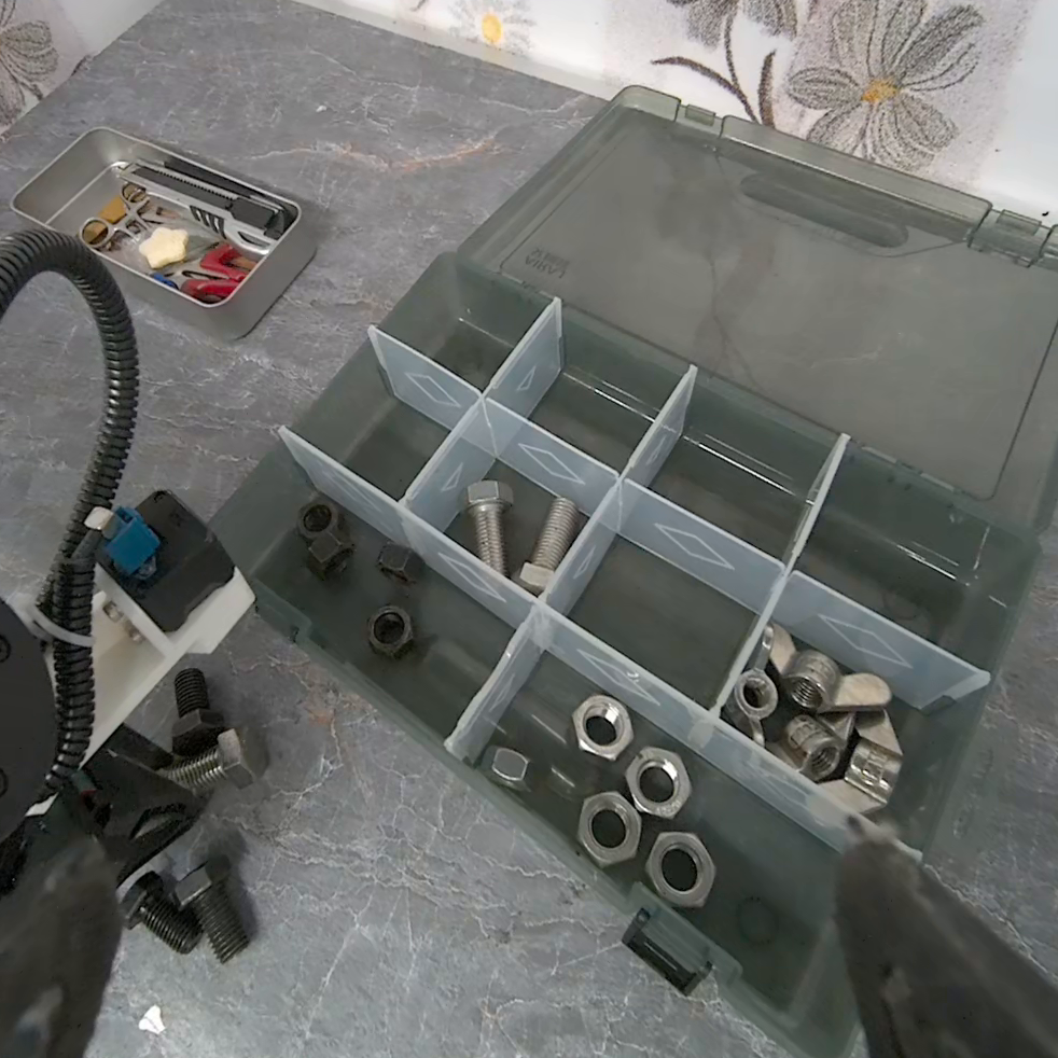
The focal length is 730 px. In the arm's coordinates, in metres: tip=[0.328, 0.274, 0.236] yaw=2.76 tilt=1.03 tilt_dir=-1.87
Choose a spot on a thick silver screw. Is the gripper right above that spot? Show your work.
Thick silver screw: pixel (486, 497)
Going straight down, the gripper lands at: (546, 947)
Offset right in the picture: about -0.017 m
Offset up in the picture: about 0.170 m
Picture right, in the arm's axes = (cos(yaw), sin(yaw)) = (cos(2.76), sin(2.76)) = (-0.928, 0.372)
Picture up, in the arm's axes = (-sin(yaw), cos(yaw)) = (-0.372, -0.928)
Move = offset right * picture right + offset up * picture up = -0.017 * (-0.928, 0.372) + 0.170 * (-0.372, -0.928) = (-0.047, -0.164) m
Goal = tip + move = (0.328, 0.274) + (-0.047, -0.164) = (0.281, 0.110) m
Distance to move = sqrt((-0.047)^2 + (-0.164)^2) = 0.171 m
Lined up (within 0.02 m)? 0.171 >= 0.02, so no
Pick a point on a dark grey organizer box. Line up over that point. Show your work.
Dark grey organizer box: pixel (717, 294)
Going straight down, the gripper lands at: (546, 947)
Offset right in the picture: about 0.112 m
Offset up in the picture: about 0.295 m
Picture right, in the arm's axes = (cos(yaw), sin(yaw)) = (cos(2.76), sin(2.76)) = (-0.928, 0.372)
Picture up, in the arm's axes = (-sin(yaw), cos(yaw)) = (-0.372, -0.928)
Move = offset right * picture right + offset up * picture up = 0.112 * (-0.928, 0.372) + 0.295 * (-0.372, -0.928) = (-0.214, -0.232) m
Goal = tip + move = (0.328, 0.274) + (-0.214, -0.232) = (0.114, 0.042) m
Distance to move = sqrt((-0.214)^2 + (-0.232)^2) = 0.316 m
Lined up before moving (within 0.02 m)? 0.316 >= 0.02, so no
